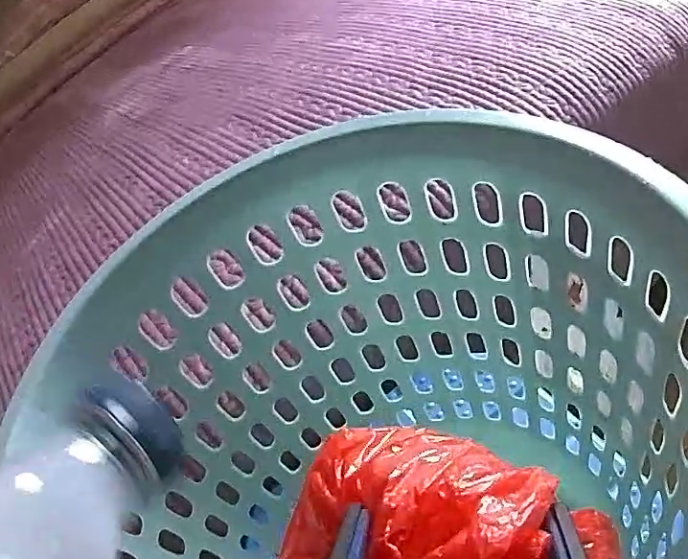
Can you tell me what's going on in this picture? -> A gripper is at a crumpled red plastic bag by a pale green perforated basket, with a bottle with a dark cap on the left and purple ribbed fabric behind.
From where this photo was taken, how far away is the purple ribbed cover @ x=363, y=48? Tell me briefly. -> Approximately 0.723 metres.
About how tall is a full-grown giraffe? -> Around 5 metres
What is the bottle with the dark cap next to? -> It is next to the side of the green plastic basket.
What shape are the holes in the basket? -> They are rounded, elongated slots, a bit like ovals.
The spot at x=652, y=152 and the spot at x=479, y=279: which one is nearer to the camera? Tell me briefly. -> The spot at x=479, y=279 is nearer.
